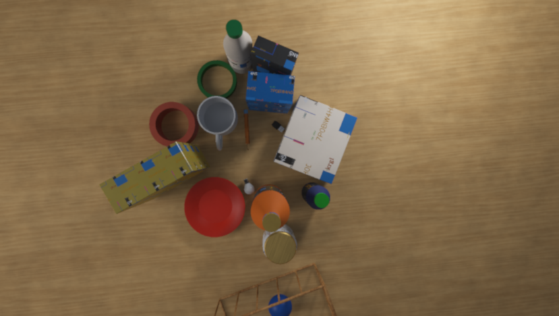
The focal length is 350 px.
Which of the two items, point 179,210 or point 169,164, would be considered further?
point 179,210

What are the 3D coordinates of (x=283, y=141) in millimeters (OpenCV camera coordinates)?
(10, -38, 808)

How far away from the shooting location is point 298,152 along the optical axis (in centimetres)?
81.0

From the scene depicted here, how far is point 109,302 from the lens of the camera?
858 millimetres

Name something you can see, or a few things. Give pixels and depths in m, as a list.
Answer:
- pencil [246, 128]: 0.860 m
- box [269, 92]: 0.709 m
- bottle [269, 208]: 0.627 m

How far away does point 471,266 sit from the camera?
89.7 centimetres

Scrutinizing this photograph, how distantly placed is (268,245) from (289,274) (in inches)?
5.66

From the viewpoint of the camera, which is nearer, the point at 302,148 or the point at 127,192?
the point at 127,192

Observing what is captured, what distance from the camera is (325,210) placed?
87.9 cm

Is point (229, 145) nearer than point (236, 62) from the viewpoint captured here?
No

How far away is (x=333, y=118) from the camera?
813mm

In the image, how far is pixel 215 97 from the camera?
78.9cm

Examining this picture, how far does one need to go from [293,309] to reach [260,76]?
0.572m

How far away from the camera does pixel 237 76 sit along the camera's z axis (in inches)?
34.13

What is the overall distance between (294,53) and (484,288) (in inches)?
29.78

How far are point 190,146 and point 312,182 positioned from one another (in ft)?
1.016

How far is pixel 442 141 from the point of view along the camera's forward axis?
891 millimetres

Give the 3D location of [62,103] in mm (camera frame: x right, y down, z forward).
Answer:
(-522, -131, 849)
